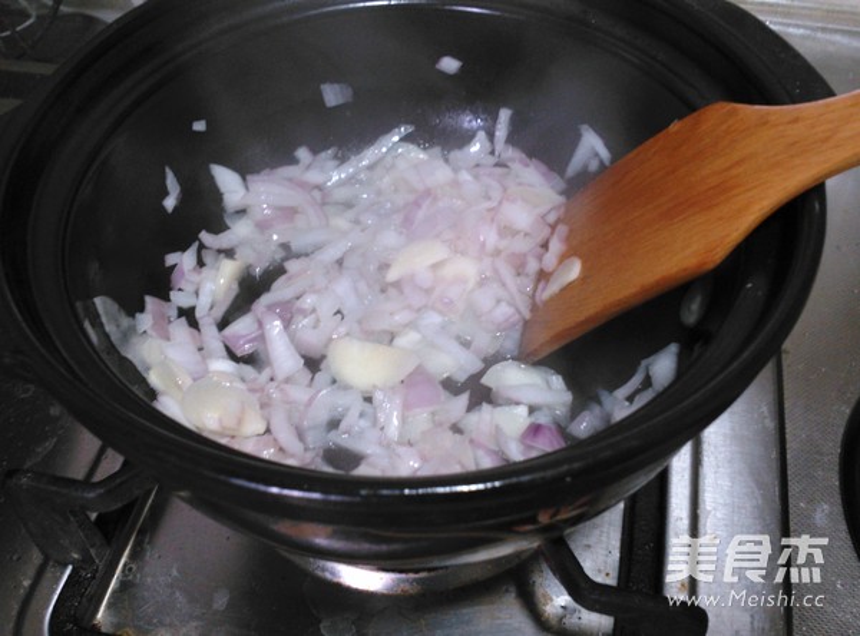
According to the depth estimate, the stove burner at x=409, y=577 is 411 mm from the camera.
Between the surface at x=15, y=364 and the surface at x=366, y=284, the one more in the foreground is the surface at x=15, y=364.
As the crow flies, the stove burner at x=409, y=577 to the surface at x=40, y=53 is 311 mm.
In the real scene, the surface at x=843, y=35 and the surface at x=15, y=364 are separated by 397 mm, point to point.
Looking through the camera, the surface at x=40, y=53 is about 567 mm away.
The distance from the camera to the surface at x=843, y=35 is 557 mm.
